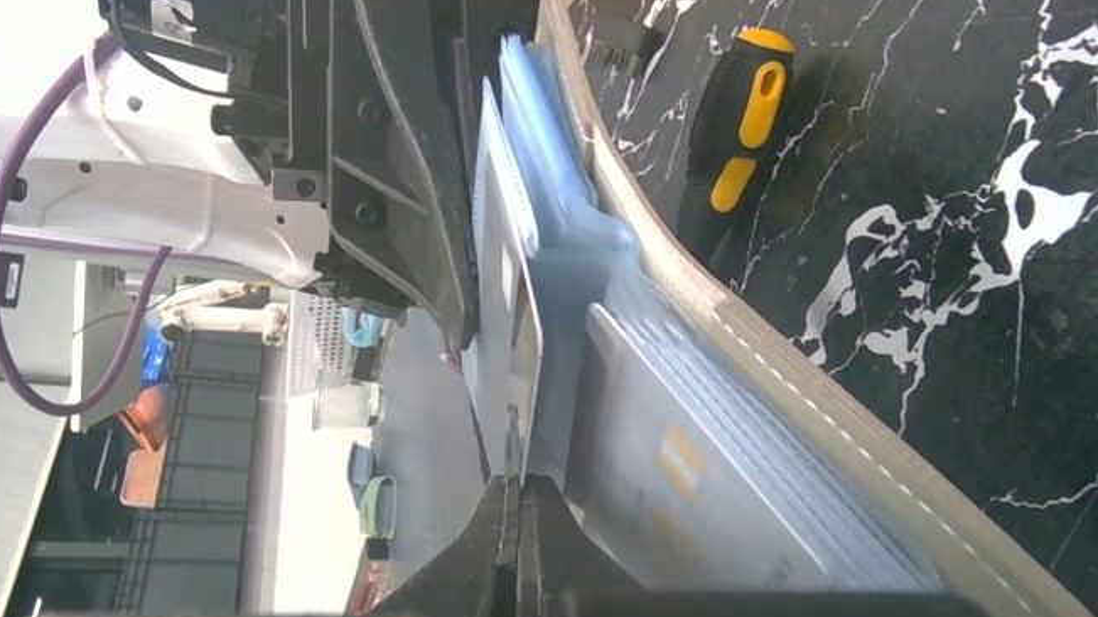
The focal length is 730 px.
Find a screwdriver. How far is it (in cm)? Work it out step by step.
Pixel: (732, 128)
Endpoints: (690, 136), (769, 156)
Apparent span = sqrt((769 - 690)^2 + (156 - 136)^2) = 81 px
Actual span: about 3.0 cm
Distance from the camera = focal length * actual span / apparent span = 730 * 3.0 / 81 = 27.0 cm
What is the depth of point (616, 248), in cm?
12.0
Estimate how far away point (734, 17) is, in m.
0.307
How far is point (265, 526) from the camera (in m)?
2.581
